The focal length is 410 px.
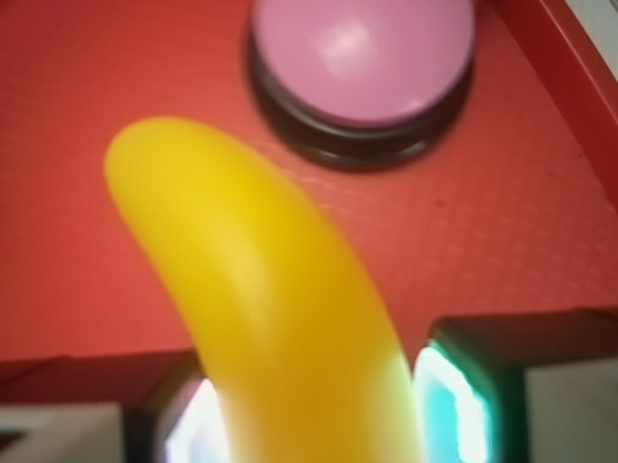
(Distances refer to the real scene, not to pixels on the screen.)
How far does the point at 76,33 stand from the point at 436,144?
0.537 ft

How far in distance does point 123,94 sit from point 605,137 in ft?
0.65

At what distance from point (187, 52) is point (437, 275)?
5.48 inches

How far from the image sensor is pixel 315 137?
146mm

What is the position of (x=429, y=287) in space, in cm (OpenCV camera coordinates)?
(4.7, 2.2, 15.9)

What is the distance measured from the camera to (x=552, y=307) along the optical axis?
0.513 ft

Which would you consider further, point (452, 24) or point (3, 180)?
point (3, 180)

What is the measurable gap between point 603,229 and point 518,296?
4.6 centimetres

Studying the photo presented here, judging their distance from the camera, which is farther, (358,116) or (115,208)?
(115,208)

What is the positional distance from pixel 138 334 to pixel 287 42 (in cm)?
12.4

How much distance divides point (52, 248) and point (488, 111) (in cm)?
19.0

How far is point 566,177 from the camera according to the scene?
16.0 centimetres

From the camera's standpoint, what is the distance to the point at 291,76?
13.1cm

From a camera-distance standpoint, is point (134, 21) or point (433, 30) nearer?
point (433, 30)

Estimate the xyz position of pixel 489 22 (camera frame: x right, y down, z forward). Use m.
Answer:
(0.076, -0.089, 0.166)

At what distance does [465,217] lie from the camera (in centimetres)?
16.1

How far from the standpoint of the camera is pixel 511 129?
16.3 cm

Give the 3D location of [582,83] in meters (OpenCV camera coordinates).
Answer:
(0.106, -0.058, 0.148)

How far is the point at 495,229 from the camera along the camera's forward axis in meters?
0.16

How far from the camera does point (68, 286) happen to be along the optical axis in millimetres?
166

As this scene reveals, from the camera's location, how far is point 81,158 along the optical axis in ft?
0.56
